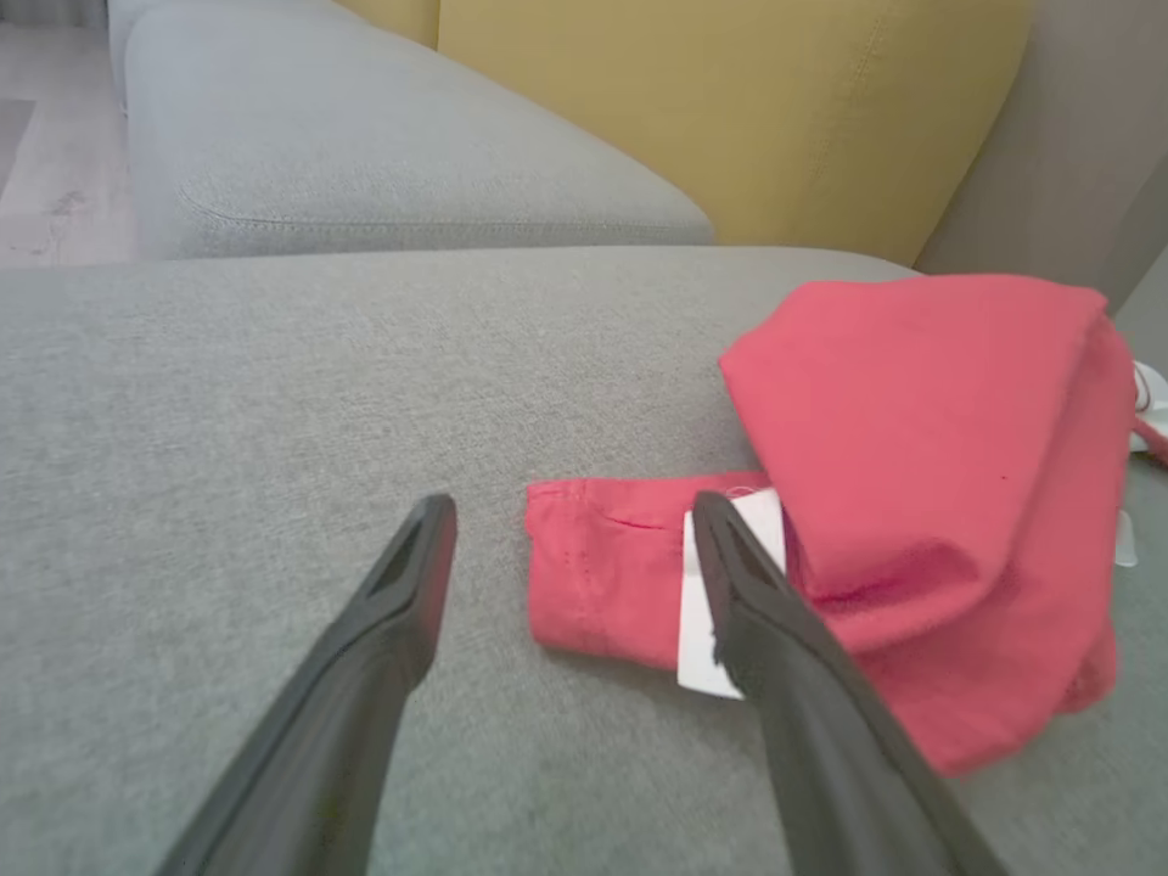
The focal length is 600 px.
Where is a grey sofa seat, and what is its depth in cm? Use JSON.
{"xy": [118, 451], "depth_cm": 16.2}
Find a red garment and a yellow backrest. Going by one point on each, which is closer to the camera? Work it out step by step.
Red garment: at (930, 391), depth ≈ 18.1 cm
Yellow backrest: at (806, 107), depth ≈ 61.6 cm
Comparison: 18.1 < 61.6
Closer: red garment
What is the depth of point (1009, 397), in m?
0.18
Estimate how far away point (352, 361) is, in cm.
21.6
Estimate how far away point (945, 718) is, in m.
0.13
